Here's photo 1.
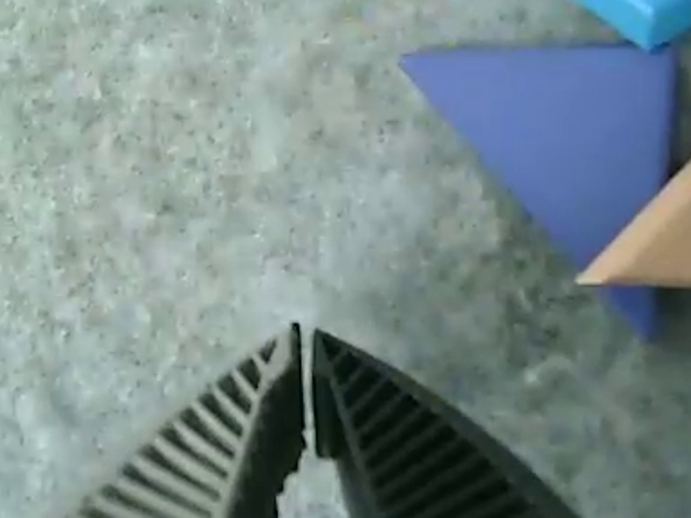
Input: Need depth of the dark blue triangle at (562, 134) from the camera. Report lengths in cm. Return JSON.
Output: {"estimate_cm": 12.6}
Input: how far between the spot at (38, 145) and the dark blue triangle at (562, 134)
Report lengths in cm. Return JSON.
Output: {"estimate_cm": 9.7}
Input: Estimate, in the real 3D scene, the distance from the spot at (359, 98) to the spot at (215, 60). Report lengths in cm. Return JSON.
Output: {"estimate_cm": 2.8}
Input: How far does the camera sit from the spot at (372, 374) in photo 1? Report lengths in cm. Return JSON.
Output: {"estimate_cm": 11.5}
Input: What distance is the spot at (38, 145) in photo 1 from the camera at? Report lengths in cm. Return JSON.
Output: {"estimate_cm": 15.6}
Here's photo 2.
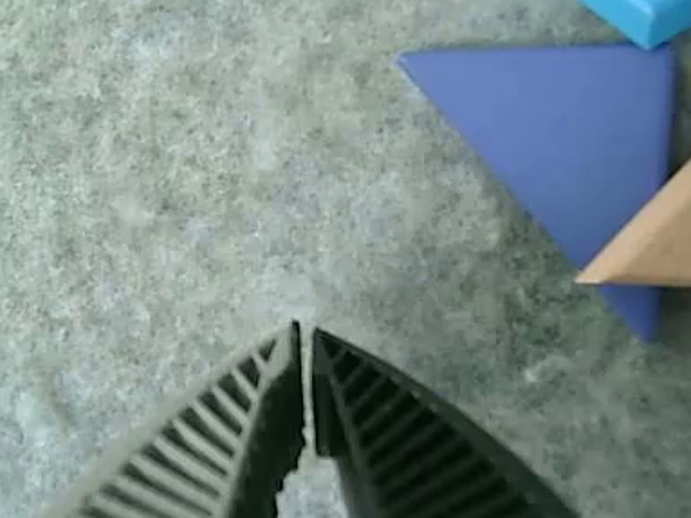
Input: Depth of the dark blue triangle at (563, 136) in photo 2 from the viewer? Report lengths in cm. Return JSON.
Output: {"estimate_cm": 12.6}
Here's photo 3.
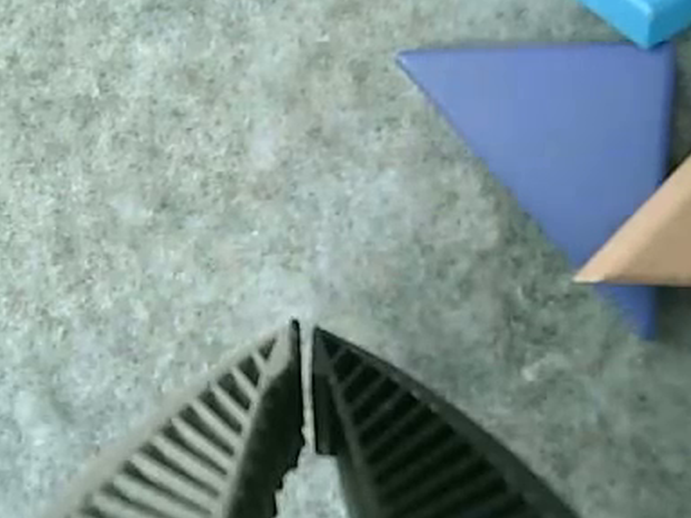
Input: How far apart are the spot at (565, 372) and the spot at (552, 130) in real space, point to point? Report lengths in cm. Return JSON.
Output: {"estimate_cm": 3.8}
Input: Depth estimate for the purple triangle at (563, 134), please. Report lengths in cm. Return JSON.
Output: {"estimate_cm": 12.6}
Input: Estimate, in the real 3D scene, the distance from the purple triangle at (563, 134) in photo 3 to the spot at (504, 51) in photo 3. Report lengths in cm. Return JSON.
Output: {"estimate_cm": 1.6}
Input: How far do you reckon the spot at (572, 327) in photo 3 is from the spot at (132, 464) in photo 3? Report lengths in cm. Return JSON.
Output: {"estimate_cm": 7.0}
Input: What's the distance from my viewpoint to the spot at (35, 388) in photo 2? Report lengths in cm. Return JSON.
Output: {"estimate_cm": 15.4}
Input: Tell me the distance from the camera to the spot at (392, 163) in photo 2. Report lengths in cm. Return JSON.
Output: {"estimate_cm": 13.8}
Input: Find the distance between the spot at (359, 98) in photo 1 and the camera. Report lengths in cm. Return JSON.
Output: {"estimate_cm": 14.0}
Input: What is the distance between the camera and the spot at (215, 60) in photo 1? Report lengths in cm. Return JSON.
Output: {"estimate_cm": 14.8}
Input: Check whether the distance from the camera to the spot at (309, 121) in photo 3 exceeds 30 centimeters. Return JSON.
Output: {"estimate": false}
